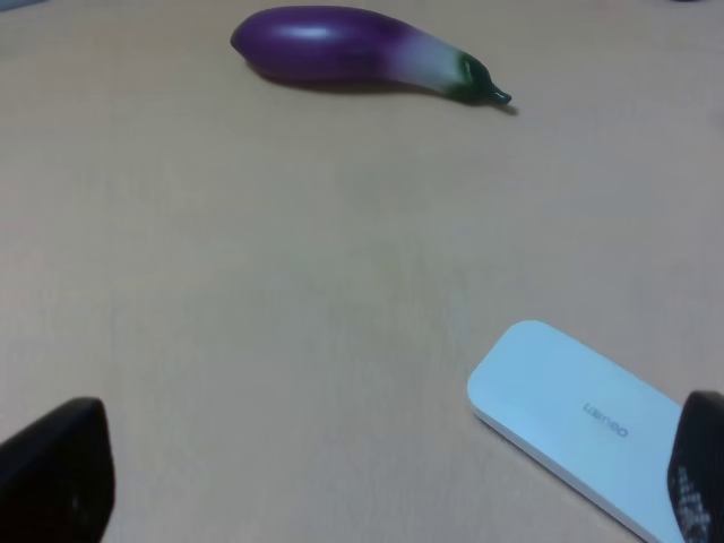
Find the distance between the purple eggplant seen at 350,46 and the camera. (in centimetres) 49.0 cm.
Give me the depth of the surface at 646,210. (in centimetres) 42.1 cm.
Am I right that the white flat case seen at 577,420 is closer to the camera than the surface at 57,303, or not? Yes.
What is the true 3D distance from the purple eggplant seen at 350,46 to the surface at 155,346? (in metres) 0.251 m.
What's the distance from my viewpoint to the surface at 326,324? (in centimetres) 38.8 cm.
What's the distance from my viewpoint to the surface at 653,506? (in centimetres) 30.1 cm.
